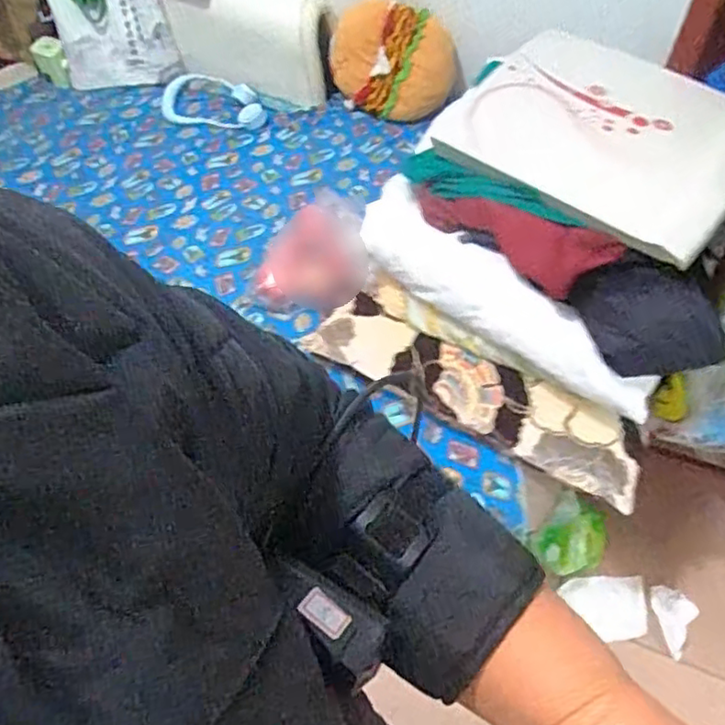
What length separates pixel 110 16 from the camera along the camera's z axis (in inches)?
62.78

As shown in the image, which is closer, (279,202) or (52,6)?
(279,202)

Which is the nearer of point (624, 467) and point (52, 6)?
point (624, 467)

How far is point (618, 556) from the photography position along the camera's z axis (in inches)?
61.98

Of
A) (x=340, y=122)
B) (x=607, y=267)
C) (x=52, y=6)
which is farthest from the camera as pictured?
(x=52, y=6)

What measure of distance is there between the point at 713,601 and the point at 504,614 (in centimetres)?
138.4

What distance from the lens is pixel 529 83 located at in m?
0.941

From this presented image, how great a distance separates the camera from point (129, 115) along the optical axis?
159.4 cm

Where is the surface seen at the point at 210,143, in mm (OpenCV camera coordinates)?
(-356, -516, 1517)

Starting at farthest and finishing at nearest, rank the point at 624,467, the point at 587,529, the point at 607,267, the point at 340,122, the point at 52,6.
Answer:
the point at 52,6 → the point at 340,122 → the point at 587,529 → the point at 624,467 → the point at 607,267

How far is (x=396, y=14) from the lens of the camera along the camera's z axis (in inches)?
52.97

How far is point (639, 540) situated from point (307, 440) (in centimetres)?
145.8

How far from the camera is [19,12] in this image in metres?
1.622

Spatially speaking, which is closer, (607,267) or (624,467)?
(607,267)

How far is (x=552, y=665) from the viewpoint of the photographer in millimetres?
303

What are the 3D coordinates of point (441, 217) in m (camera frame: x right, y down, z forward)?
(0.116, -0.213, 0.932)

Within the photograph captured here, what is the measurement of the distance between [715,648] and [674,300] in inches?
39.80

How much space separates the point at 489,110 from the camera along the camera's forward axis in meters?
0.961

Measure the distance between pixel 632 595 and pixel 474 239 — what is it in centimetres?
87.4

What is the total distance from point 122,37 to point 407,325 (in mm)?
1169

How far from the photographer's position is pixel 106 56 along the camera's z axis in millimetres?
1681

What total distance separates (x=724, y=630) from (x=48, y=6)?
220.1 cm

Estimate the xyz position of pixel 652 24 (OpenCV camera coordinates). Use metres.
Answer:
(0.760, -0.888, 1.615)
